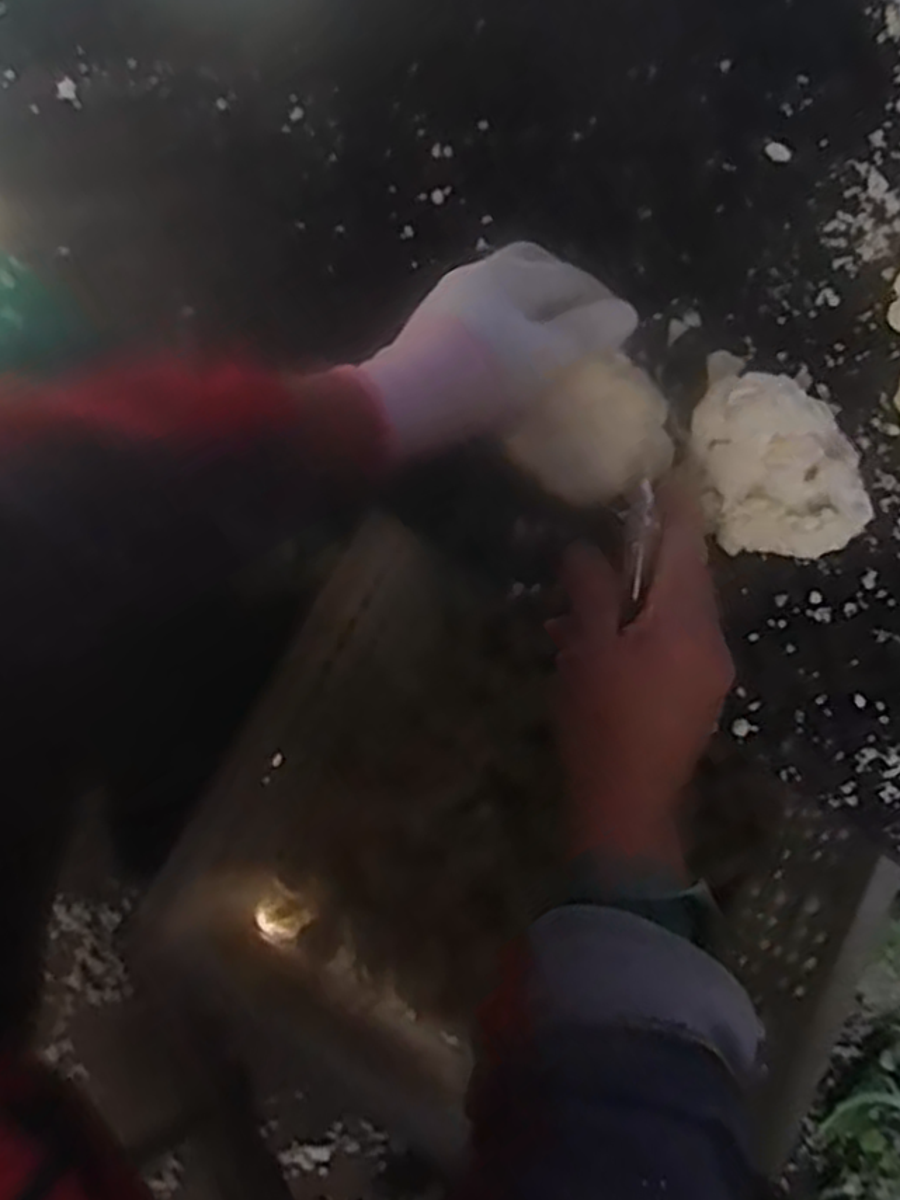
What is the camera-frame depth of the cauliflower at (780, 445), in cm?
46.0
